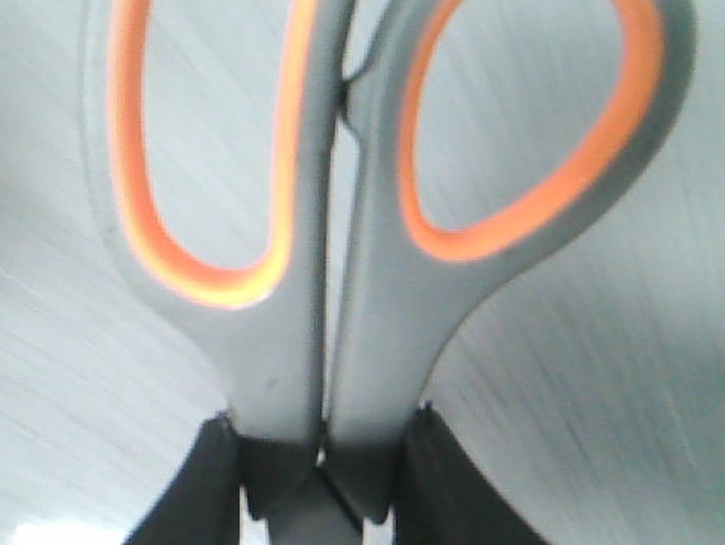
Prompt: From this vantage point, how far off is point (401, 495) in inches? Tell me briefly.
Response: Point (401, 495) sits about 4.0 in away.

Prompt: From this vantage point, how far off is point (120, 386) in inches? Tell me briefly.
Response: Point (120, 386) sits about 10.4 in away.

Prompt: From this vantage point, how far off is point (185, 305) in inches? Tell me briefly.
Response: Point (185, 305) sits about 3.9 in away.

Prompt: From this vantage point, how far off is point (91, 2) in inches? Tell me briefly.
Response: Point (91, 2) sits about 3.6 in away.

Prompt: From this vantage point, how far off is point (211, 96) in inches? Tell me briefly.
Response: Point (211, 96) sits about 11.2 in away.

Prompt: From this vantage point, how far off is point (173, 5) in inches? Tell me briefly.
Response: Point (173, 5) sits about 11.4 in away.

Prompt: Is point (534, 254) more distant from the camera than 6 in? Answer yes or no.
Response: No.

